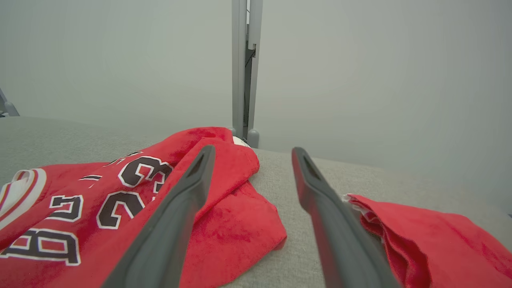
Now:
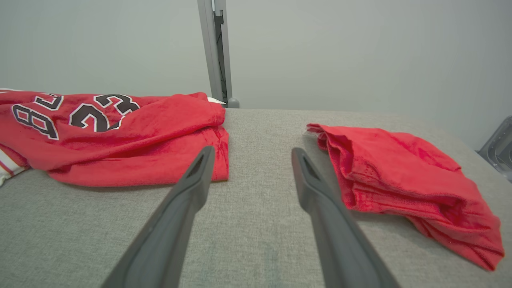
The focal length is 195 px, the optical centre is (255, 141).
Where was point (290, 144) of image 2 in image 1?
hidden
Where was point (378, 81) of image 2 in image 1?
[411, 129]
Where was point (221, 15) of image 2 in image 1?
[253, 48]
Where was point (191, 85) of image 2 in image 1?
[213, 111]
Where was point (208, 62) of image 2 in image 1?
[234, 91]
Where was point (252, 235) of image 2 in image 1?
out of view
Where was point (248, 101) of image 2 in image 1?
[269, 133]
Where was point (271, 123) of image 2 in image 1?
hidden
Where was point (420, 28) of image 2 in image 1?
[462, 82]
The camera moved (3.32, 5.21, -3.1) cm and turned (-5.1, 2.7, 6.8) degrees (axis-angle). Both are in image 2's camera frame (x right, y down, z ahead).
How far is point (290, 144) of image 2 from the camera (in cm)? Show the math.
In image 1: hidden, so can't triangulate
Depth by eye ≈ 27.5 cm
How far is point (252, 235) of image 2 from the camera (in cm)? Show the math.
In image 1: out of view, so can't triangulate
Depth by eye ≈ 17.1 cm
